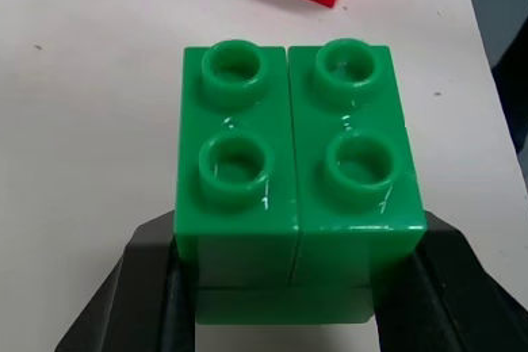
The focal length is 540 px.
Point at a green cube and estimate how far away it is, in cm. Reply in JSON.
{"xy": [236, 209], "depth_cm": 7.3}
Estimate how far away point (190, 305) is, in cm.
8.8
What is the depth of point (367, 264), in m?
0.080
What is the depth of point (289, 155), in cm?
7.8
